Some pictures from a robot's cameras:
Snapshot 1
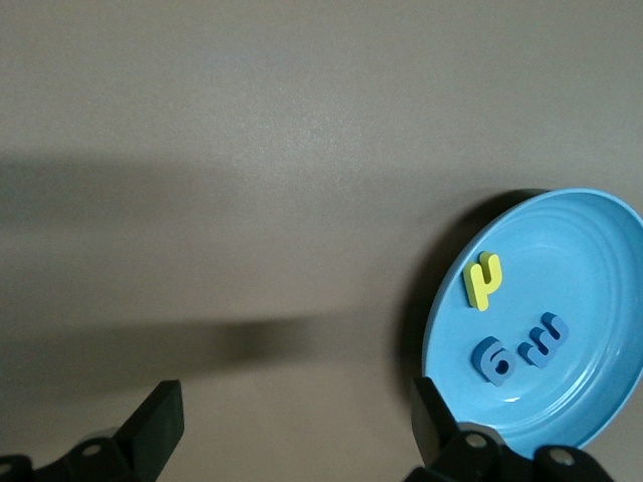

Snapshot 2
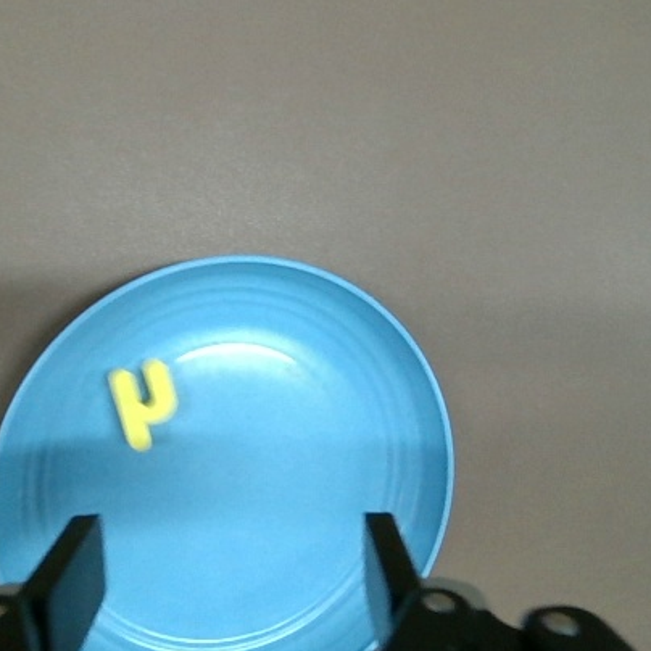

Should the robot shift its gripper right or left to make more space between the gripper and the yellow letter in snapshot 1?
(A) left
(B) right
A
